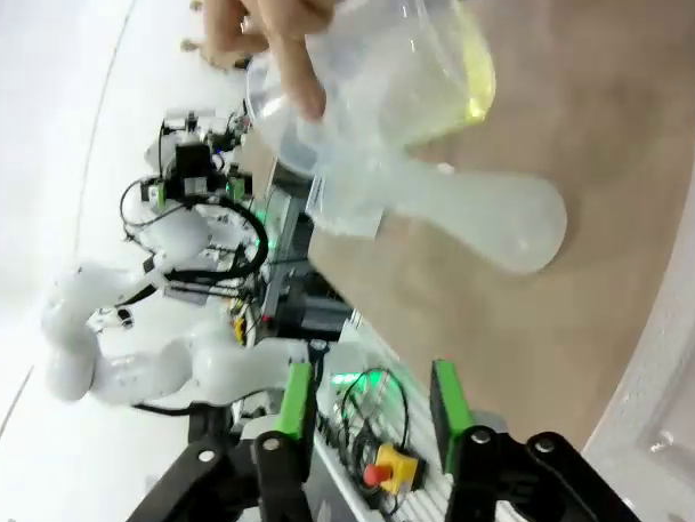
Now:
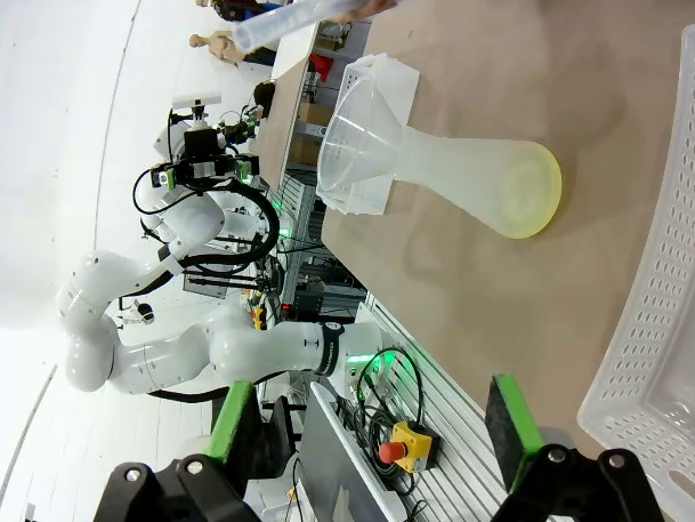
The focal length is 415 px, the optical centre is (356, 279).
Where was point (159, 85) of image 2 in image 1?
[147, 86]
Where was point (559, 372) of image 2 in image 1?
[556, 409]
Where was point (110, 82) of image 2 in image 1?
[99, 81]
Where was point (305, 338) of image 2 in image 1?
[290, 357]
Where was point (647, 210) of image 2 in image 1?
[651, 255]
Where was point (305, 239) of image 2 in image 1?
[289, 251]
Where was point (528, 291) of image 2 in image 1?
[527, 327]
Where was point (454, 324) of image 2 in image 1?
[448, 355]
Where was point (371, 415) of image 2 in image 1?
[355, 435]
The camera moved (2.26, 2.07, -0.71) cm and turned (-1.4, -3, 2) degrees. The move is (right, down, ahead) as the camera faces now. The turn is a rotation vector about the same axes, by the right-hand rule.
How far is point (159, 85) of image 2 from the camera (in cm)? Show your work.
Same point in image 1: (147, 86)
Lens distortion: too large to triangulate
Estimated depth: about 387.7 cm
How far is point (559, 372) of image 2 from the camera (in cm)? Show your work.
Same point in image 1: (556, 409)
Lens distortion: too large to triangulate
Estimated depth: about 35.2 cm
